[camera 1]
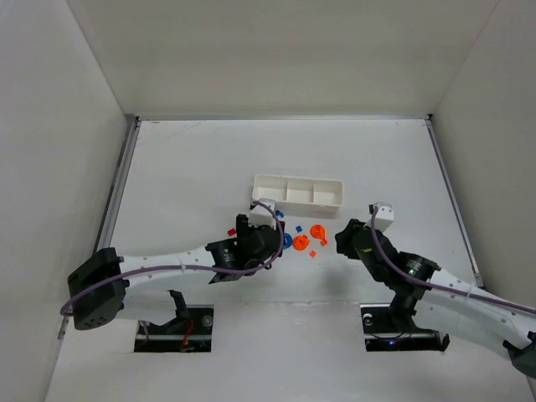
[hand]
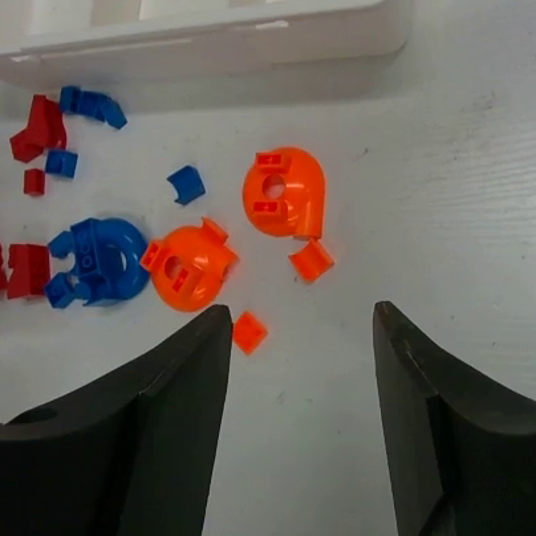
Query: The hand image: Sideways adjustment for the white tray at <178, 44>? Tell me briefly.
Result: Probably 6.3 cm to the left.
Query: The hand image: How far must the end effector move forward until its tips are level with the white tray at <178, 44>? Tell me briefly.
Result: About 16.0 cm along the axis.
